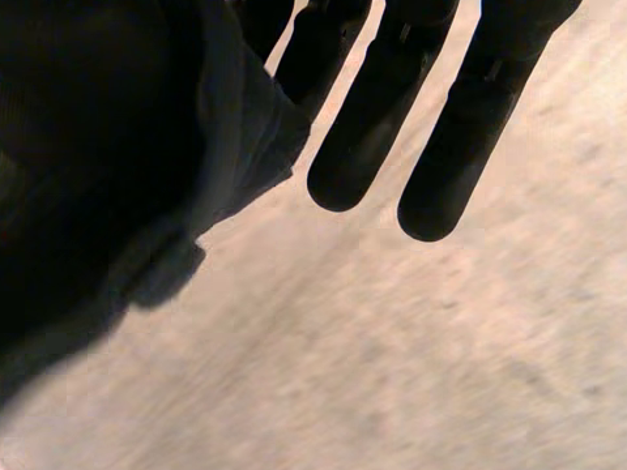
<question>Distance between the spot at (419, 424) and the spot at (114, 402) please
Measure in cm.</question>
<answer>40.8</answer>
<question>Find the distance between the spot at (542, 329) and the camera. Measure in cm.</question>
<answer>66.2</answer>
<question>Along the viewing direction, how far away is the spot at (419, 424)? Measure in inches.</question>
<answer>25.3</answer>
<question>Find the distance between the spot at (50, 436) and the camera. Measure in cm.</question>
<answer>69.1</answer>
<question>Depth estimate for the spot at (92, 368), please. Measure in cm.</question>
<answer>71.4</answer>
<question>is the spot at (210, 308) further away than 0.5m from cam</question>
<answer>Yes.</answer>
